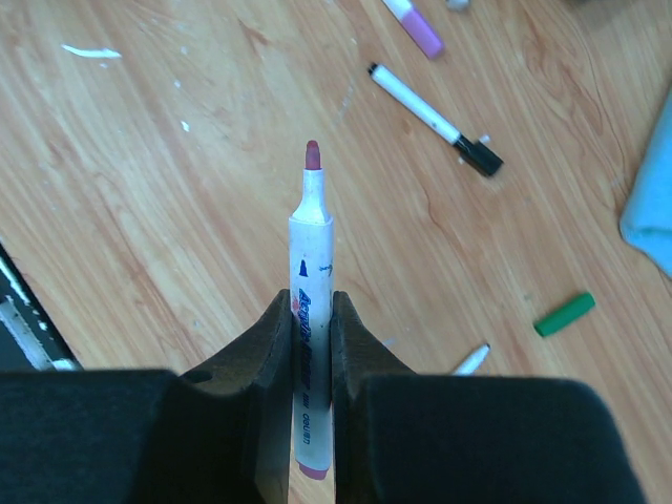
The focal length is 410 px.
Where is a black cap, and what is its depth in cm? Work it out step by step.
Pixel: (477, 154)
Endpoints: (458, 139), (496, 170)
Apparent span = √((496 − 458)² + (170 − 139)²) = 49 px
True span ≈ 3.1 cm
Depth = focal length × true span ÷ apparent span = 410 × 3.1 ÷ 49 = 25.9 cm
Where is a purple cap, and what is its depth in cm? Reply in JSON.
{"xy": [414, 21], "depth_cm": 25.1}
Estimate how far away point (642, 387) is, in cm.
28.9
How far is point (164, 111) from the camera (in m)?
0.26
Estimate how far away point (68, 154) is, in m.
0.25
